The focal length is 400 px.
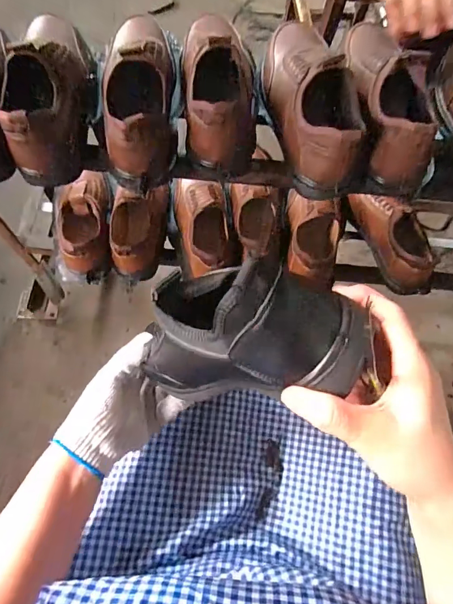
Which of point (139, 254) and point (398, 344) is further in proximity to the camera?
point (139, 254)

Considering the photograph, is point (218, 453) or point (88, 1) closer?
point (218, 453)

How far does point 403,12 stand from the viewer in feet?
1.75

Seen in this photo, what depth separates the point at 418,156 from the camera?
18.72 inches

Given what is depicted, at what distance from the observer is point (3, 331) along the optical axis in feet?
3.42

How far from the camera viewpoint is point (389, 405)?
245 millimetres

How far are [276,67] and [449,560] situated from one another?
0.57 metres

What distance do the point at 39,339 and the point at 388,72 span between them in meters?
0.95

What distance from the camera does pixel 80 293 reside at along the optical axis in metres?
1.05

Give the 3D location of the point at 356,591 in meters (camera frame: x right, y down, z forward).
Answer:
(0.137, 0.304, 0.423)

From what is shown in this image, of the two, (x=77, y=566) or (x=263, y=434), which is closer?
(x=77, y=566)

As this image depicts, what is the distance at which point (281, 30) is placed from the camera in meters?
0.58

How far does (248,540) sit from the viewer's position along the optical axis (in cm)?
44.7

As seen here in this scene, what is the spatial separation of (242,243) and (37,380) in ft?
2.15

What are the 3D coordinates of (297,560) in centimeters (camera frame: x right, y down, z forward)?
(7.6, 27.7, 43.1)

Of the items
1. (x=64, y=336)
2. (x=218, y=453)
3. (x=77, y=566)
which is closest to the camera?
(x=77, y=566)

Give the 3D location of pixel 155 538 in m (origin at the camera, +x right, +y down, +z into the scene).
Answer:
(-0.077, 0.256, 0.436)

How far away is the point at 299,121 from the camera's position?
0.48m

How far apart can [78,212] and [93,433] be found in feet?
1.57

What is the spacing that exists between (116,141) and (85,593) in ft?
1.44

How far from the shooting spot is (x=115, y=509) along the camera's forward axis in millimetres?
446

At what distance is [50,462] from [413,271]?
63.5 cm

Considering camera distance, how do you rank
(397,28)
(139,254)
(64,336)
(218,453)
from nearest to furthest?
(218,453), (397,28), (139,254), (64,336)
